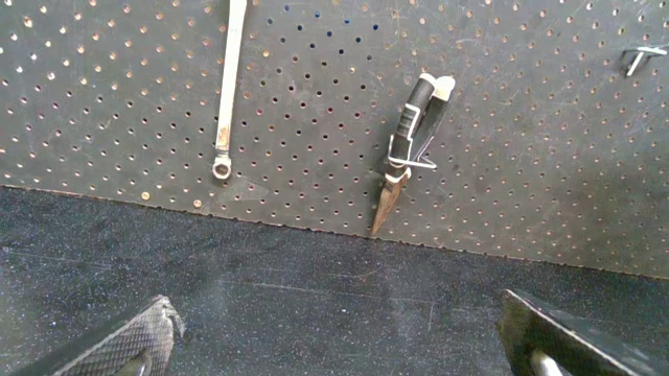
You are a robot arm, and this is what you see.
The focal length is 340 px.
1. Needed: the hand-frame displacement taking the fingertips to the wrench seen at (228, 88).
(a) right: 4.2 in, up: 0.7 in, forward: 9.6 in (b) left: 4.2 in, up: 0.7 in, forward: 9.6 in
(b)
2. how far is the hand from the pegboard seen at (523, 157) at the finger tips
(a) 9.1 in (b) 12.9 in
(b)
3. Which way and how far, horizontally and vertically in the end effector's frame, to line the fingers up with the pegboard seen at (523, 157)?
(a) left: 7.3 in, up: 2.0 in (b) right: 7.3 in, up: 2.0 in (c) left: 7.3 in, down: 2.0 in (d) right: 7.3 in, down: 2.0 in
(d)
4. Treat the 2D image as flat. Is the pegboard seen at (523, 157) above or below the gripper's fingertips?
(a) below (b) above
(b)
